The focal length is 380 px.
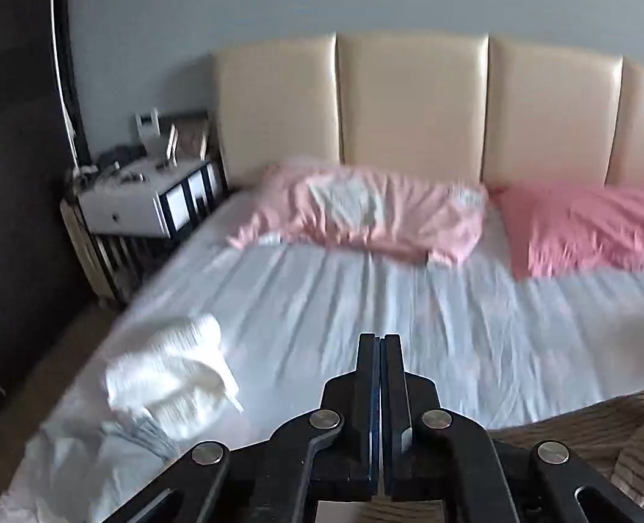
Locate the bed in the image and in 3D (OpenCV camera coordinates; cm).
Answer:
(437, 321), at (22.6, 11.9, 71.3)

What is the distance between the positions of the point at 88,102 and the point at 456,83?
1.617 meters

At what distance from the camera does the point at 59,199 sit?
1.400 m

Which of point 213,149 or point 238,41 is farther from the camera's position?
point 213,149

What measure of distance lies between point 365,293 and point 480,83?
29.01 inches

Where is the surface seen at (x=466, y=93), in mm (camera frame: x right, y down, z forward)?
(426, -513, 1008)

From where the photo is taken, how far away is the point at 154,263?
66.33 inches

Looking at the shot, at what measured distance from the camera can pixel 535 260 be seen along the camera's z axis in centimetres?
80.0

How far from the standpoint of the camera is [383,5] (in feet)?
3.255

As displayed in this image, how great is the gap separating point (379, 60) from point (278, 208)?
54.4 centimetres

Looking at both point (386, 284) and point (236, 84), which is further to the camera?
point (236, 84)

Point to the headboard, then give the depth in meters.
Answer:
(473, 119), 1.044 meters

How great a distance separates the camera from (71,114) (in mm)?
1418

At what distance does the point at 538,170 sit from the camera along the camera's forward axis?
1068mm

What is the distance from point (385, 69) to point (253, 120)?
0.479 metres

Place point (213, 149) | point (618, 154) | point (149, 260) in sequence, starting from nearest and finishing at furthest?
point (618, 154)
point (213, 149)
point (149, 260)

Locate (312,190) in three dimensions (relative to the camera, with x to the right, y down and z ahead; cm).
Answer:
(-3.0, -20.1, 106.7)

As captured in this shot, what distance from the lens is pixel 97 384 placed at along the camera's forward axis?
0.643 metres

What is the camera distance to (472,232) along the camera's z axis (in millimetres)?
925
